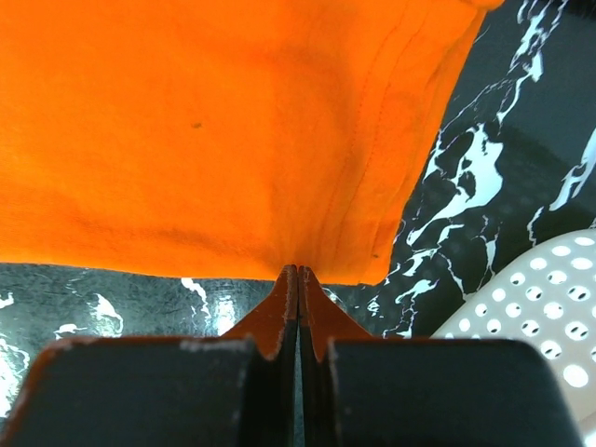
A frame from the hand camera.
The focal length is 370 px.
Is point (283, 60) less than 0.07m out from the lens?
no
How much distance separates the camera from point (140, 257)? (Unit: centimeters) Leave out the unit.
13.9
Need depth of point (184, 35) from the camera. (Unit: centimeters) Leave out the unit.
10.5
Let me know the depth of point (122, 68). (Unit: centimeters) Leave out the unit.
10.7
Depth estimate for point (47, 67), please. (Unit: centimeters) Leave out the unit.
10.3
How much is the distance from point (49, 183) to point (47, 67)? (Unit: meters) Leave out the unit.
0.037
